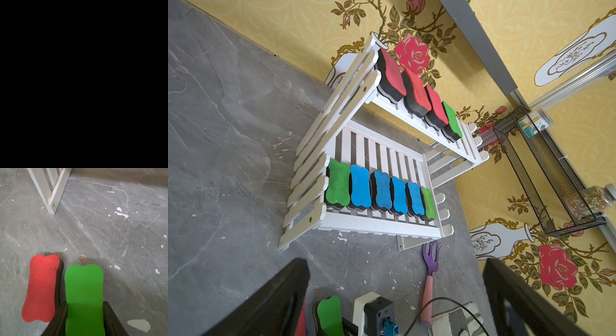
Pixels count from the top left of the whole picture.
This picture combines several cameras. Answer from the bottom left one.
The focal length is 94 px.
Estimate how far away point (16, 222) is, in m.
0.158
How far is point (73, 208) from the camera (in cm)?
16.3
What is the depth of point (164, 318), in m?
0.112
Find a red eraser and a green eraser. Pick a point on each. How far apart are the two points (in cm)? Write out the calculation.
Red eraser: pixel (42, 287), depth ≈ 10.7 cm
Green eraser: pixel (83, 284), depth ≈ 9.0 cm
Gap across the image ≈ 4.8 cm
Depth gap = 10.7 − 9.0 = 1.7 cm
Total distance = √(gap across the image² + depth gap²) = √(4.8² + 1.7²) = 5.1 cm
